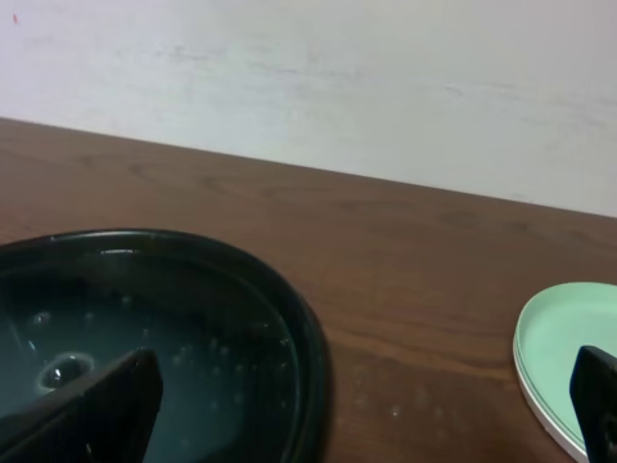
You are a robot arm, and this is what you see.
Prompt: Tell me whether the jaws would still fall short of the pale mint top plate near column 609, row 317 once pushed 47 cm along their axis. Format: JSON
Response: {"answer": false}

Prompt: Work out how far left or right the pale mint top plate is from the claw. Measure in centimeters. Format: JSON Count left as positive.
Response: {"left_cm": -21.4}

